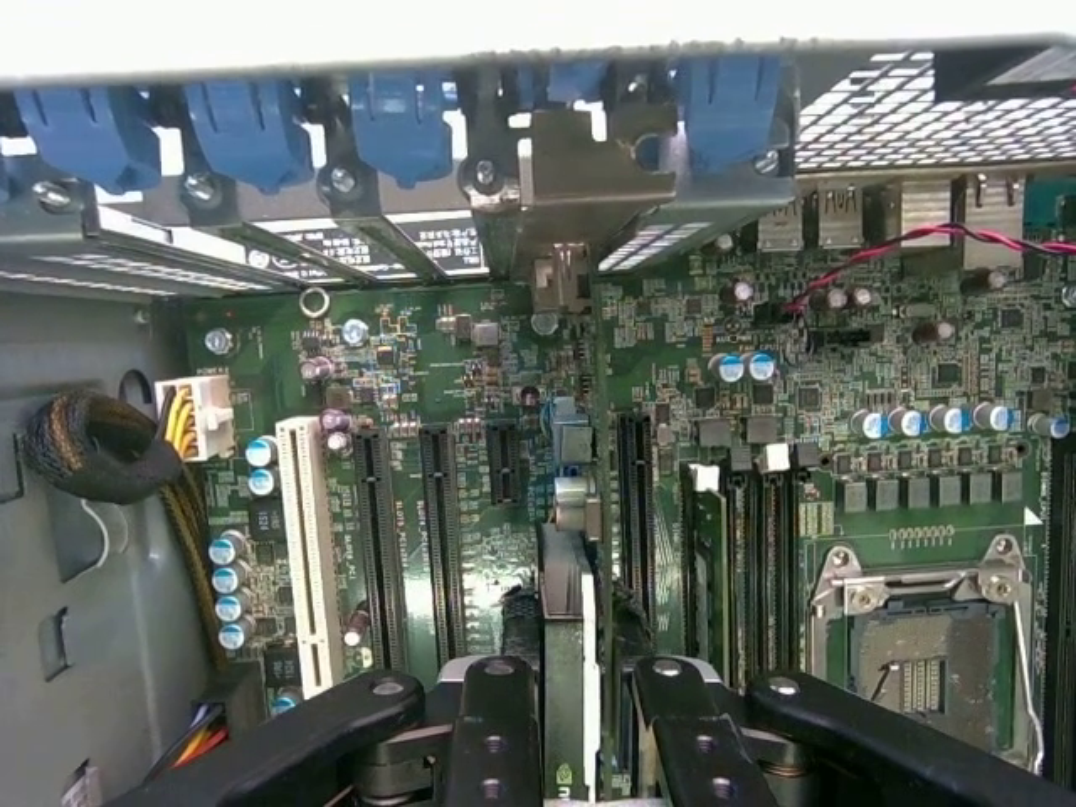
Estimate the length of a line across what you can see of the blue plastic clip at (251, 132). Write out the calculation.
True span ≈ 1.2 cm
Edges: (200, 147), (297, 120)
Span in the image = √((297 − 200)² + (147 − 120)²) = 101 px
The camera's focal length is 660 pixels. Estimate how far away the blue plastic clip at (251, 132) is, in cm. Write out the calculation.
Distance from the camera = focal length × true span ÷ span in the image = 660 × 1.2 ÷ 101 = 7.8 cm
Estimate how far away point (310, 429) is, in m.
0.196
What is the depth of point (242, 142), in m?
0.081
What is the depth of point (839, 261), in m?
0.204
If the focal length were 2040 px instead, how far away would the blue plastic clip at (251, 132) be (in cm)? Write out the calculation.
Distance from the camera = focal length × true span ÷ span in the image = 2040 × 1.2 ÷ 101 = 24.2 cm
